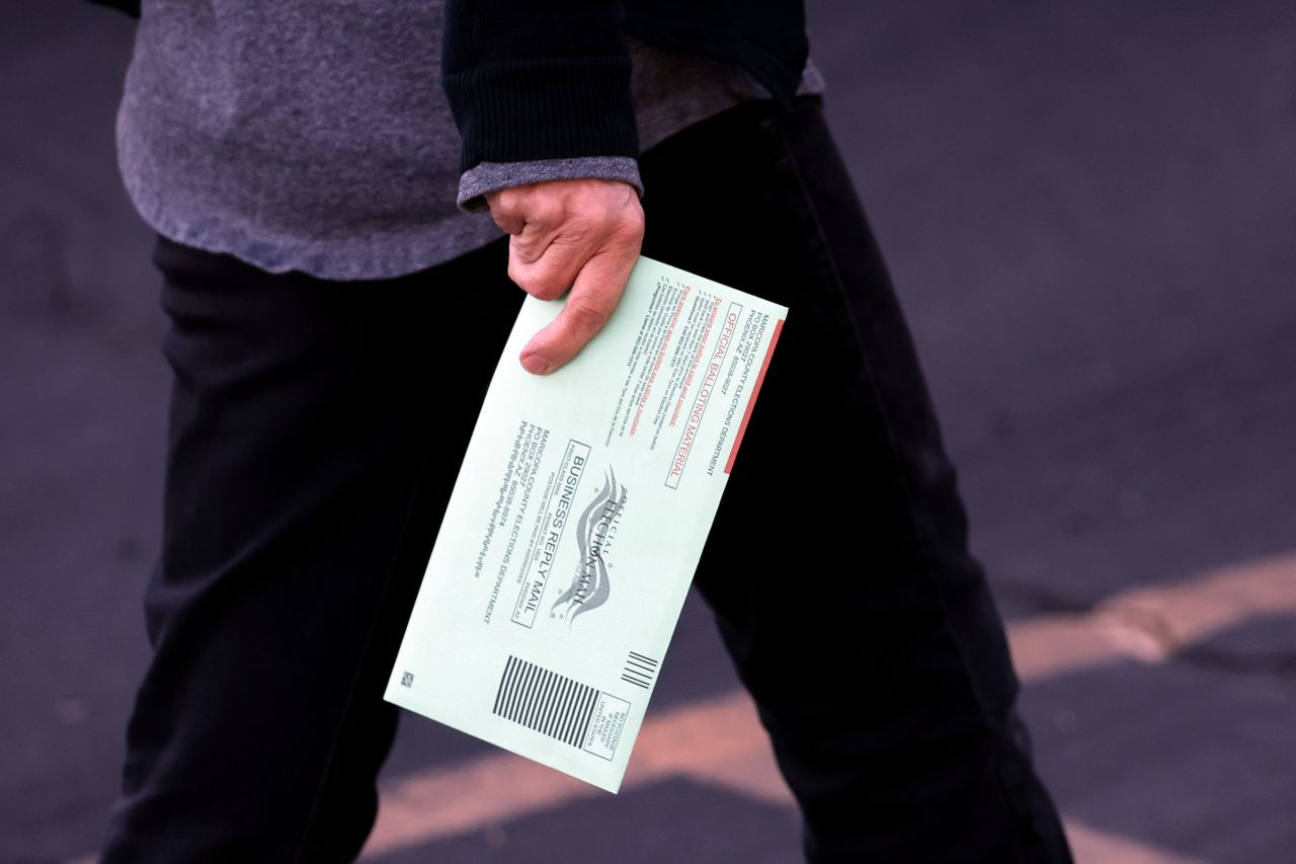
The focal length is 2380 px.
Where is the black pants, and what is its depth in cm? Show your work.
Pixel: (378, 494)
Endpoints: (163, 540), (961, 527)
Apparent span = sqrt((961 - 163)**2 + (540 - 527)**2) = 798 px
True span ~ 45.9 cm
Depth = focal length * true span / apparent span = 2380 * 45.9 / 798 = 136.9 cm
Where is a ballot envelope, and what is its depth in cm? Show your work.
Pixel: (583, 523)
Endpoints: (486, 737), (700, 278)
Apparent span = sqrt((700 - 486)**2 + (737 - 278)**2) = 506 px
True span ~ 27.1 cm
Depth = focal length * true span / apparent span = 2380 * 27.1 / 506 = 127.5 cm
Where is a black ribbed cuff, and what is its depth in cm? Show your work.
Pixel: (543, 109)
Endpoints: (455, 114), (632, 106)
Apparent span = sqrt((632 - 455)**2 + (114 - 106)**2) = 177 px
True span ~ 8.9 cm
Depth = focal length * true span / apparent span = 2380 * 8.9 / 177 = 119.7 cm
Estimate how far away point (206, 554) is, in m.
1.355
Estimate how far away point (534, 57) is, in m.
1.208
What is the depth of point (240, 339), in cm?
134.7
